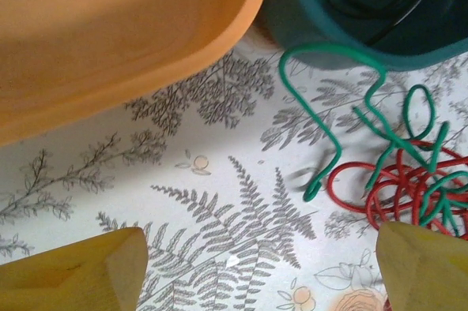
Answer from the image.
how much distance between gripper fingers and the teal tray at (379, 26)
15.5 centimeters.
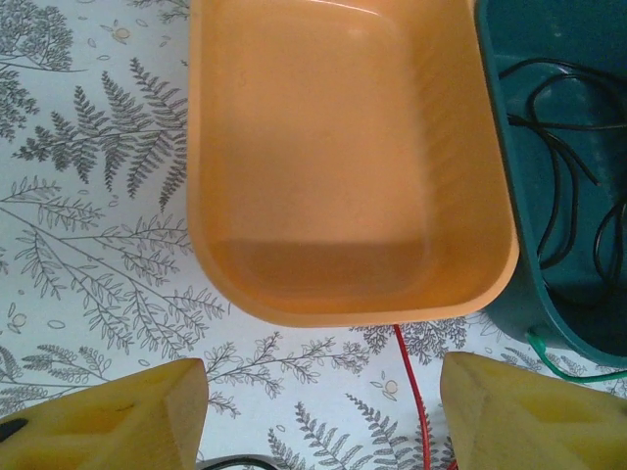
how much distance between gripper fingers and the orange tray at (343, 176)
17.0 centimeters.
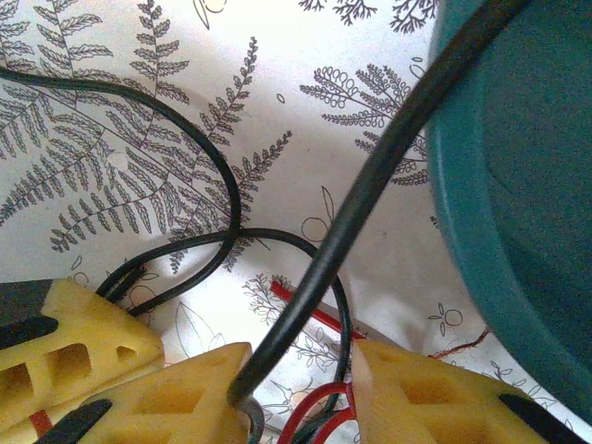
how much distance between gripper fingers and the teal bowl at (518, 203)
7.2 centimeters.
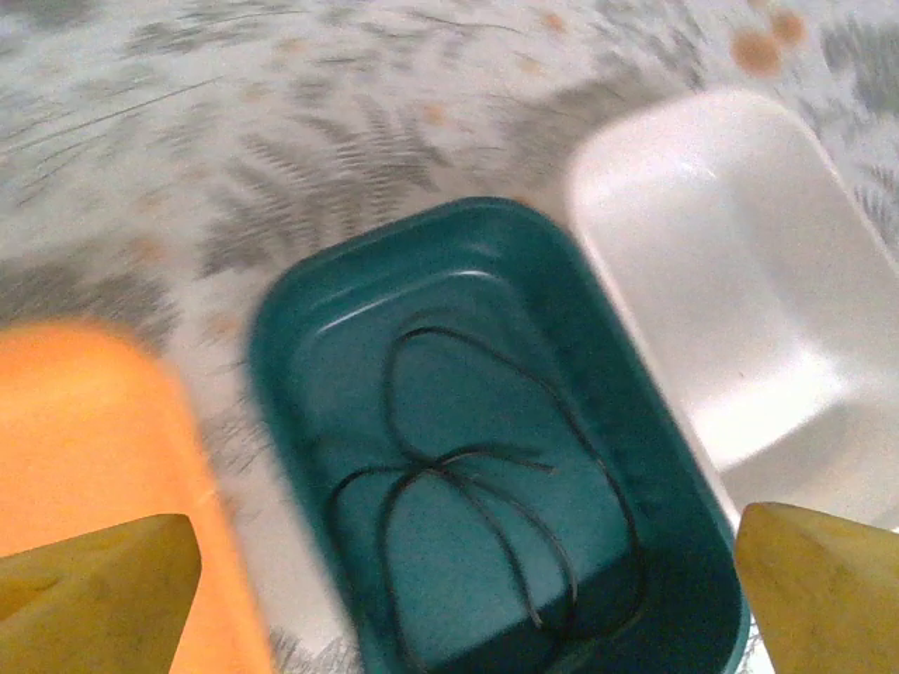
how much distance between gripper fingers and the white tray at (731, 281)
31.5 centimeters.
